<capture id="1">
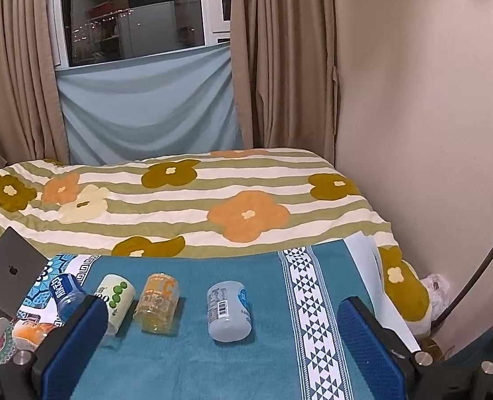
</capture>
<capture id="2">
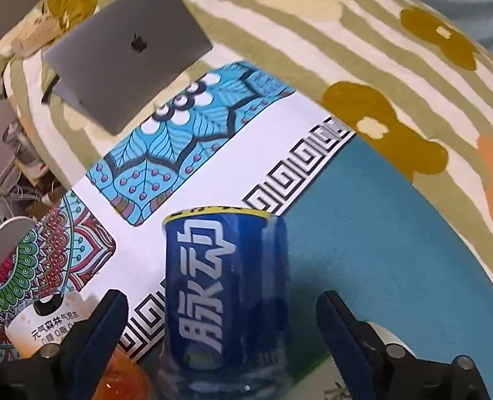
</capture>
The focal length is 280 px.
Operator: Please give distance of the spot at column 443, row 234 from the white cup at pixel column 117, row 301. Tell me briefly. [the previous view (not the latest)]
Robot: Around 93 centimetres.
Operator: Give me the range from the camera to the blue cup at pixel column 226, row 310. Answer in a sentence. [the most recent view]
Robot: It's about 10 centimetres away.
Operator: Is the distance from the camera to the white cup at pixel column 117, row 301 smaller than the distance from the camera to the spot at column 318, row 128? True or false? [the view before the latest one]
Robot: True
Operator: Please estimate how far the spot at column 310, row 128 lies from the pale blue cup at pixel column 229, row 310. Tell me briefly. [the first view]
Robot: 142 centimetres or so.
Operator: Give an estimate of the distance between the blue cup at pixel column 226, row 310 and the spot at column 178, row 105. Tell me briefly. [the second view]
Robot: Around 17 centimetres, point to point.
